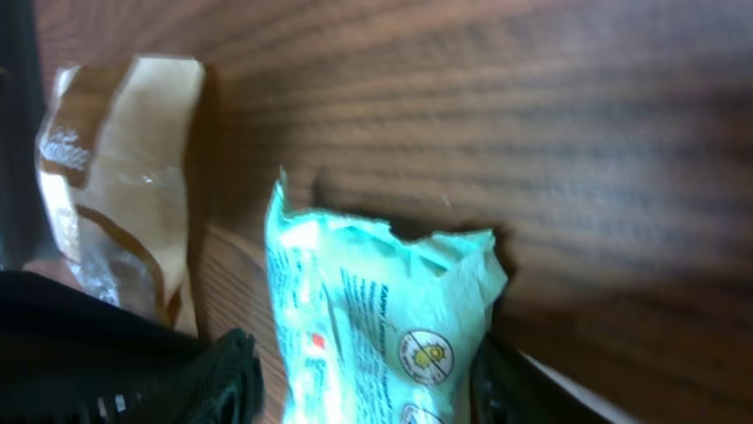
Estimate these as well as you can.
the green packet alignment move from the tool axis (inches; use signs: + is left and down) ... -0.1, -0.5
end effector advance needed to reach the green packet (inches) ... 0.2
